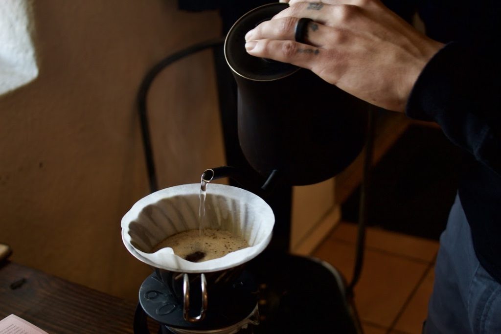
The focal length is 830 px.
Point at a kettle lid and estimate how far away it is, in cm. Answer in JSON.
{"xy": [252, 61], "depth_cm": 69.2}
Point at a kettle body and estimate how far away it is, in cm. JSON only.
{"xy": [290, 114], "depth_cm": 68.8}
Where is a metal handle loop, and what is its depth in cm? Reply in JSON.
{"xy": [187, 299], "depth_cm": 60.7}
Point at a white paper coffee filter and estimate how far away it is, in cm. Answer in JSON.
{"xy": [186, 217], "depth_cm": 69.8}
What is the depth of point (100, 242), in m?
1.018
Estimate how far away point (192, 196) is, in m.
0.688
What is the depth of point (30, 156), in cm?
88.6
